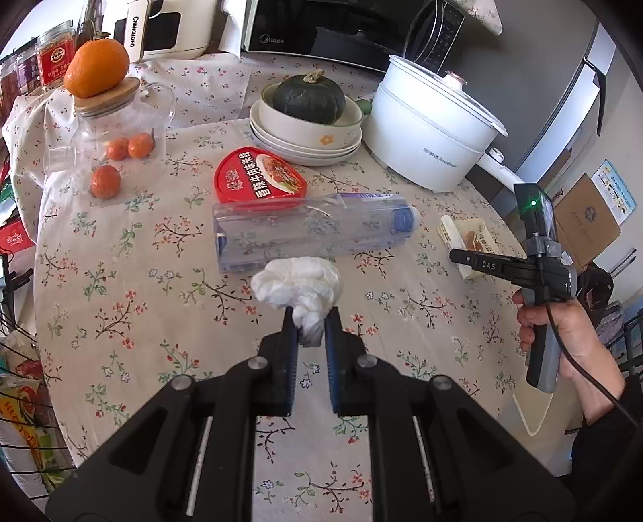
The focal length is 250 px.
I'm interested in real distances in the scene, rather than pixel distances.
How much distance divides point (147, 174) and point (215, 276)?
0.594ft

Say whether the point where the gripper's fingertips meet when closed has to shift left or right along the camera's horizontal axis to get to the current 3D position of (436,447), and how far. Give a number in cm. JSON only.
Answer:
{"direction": "right", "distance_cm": 3.3}

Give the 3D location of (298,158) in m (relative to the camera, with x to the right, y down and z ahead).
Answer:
(-0.017, -0.124, 0.308)

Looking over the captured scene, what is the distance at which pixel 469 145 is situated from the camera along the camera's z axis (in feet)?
0.96

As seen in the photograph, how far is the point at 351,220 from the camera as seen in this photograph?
0.24m

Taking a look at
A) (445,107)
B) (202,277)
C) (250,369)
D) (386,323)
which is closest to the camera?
(250,369)

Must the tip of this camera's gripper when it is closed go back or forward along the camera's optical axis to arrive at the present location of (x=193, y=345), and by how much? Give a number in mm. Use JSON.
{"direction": "forward", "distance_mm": 45}

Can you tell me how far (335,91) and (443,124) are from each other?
0.520 feet

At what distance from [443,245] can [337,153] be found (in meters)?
0.20

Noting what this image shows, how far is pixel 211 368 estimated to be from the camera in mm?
170

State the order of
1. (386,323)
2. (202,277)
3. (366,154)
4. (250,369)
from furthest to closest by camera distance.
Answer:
(366,154), (386,323), (202,277), (250,369)

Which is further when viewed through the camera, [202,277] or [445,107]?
[445,107]

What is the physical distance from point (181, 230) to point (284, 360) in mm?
207

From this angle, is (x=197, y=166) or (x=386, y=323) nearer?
(x=386, y=323)

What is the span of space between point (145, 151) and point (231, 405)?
1.133 ft

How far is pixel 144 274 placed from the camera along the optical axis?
193 mm

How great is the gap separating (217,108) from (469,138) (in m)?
0.43

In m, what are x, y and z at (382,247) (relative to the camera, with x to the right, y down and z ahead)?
(0.084, -0.007, 0.283)

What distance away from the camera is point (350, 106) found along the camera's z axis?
33.0 centimetres

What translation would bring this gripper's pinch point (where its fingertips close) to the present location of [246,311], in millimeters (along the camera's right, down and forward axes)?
(-56, 16, 75)

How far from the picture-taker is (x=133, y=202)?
0.23 meters

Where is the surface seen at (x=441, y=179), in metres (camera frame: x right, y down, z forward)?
(0.215, -0.121, 0.354)

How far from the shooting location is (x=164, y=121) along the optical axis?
0.28 m

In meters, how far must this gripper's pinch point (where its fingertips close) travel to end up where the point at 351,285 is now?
0.12

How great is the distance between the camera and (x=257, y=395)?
66mm

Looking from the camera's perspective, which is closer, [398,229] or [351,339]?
[351,339]

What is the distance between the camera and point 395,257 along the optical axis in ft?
0.93
